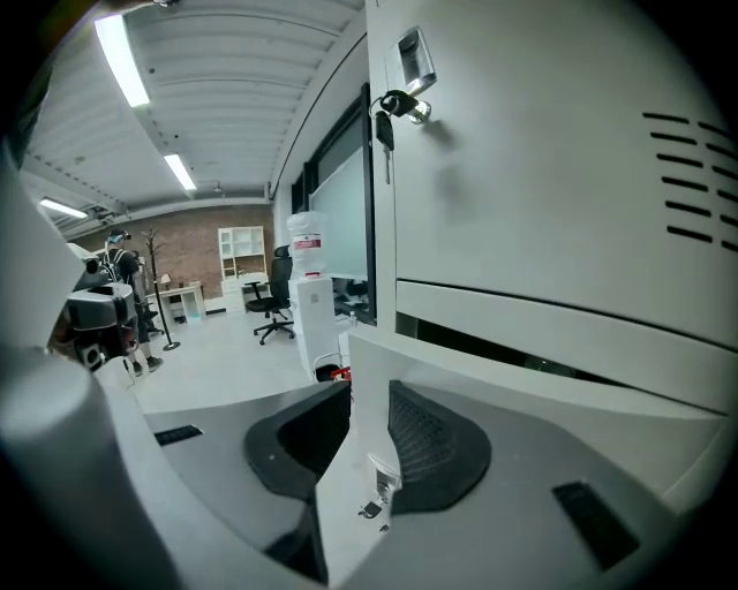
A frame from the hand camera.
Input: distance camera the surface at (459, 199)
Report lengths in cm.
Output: 9.5 cm
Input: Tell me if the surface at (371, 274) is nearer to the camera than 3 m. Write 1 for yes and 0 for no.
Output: 1
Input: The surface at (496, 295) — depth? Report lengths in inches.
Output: 3.6 in
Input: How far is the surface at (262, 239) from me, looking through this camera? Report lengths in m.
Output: 3.589 m
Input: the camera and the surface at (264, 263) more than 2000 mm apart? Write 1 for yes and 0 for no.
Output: 1
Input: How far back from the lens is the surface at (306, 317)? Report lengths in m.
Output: 1.224 m
